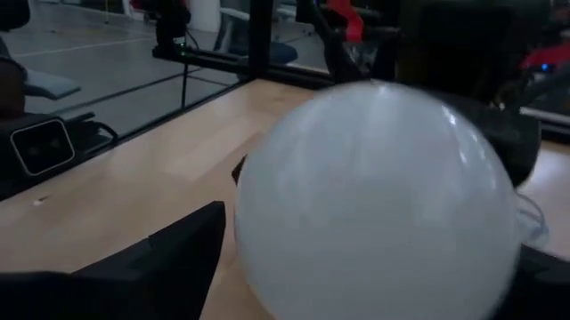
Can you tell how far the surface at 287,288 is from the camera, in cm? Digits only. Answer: 6.3
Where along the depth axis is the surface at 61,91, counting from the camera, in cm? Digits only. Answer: 63.9
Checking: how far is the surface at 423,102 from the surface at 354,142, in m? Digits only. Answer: 0.018
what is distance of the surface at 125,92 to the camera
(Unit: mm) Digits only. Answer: 2067
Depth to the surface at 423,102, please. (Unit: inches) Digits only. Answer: 2.5
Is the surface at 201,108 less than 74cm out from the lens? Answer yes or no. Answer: yes
